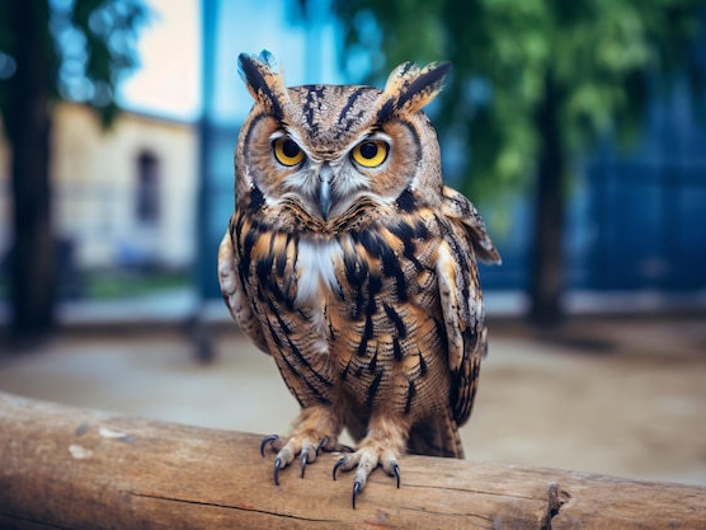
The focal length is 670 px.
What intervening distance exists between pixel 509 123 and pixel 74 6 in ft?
11.3

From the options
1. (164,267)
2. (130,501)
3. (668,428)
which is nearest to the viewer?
(130,501)

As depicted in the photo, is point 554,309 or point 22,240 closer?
point 22,240

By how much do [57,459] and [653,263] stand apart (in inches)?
377

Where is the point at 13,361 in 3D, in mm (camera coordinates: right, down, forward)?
(-2535, 720, 5029)

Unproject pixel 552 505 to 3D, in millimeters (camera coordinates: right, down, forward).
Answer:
(343, 412, 1146)

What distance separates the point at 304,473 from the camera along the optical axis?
1.30 m

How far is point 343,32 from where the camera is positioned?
4337 mm

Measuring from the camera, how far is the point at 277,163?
1.20 m

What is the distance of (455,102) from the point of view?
18.5 ft

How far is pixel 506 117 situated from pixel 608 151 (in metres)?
4.52

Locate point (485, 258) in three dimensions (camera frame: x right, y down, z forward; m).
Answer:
(0.31, -0.01, 1.54)

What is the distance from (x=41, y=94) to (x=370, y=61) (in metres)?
2.93

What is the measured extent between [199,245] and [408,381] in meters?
4.86

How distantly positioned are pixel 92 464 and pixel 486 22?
4066 millimetres

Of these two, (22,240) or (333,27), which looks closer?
(333,27)

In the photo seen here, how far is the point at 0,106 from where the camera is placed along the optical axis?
5.75 meters

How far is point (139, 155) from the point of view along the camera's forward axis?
14954mm

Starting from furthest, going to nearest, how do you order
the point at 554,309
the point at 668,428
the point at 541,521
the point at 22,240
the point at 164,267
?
the point at 164,267
the point at 554,309
the point at 22,240
the point at 668,428
the point at 541,521

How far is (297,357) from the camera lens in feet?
4.53

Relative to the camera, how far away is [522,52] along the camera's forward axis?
4.77m

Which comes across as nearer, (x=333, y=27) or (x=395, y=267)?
(x=395, y=267)

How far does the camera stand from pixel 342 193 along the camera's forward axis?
3.80 feet
